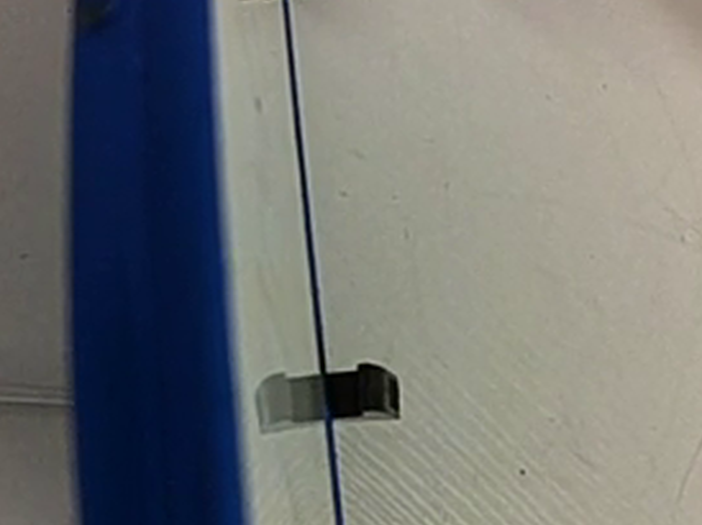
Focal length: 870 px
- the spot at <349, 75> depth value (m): 0.313
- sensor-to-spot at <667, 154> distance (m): 0.396
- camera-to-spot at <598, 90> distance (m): 0.385
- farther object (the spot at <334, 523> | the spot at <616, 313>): spot at <616, 313>
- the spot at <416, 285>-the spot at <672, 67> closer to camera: spot at <416, 285>
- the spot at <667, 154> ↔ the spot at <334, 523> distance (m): 0.249
